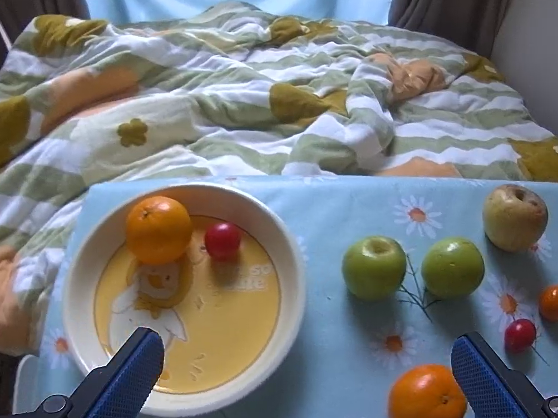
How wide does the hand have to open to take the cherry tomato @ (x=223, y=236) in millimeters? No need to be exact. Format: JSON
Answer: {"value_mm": 30}
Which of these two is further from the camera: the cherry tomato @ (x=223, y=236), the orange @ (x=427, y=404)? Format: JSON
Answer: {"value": "cherry tomato"}
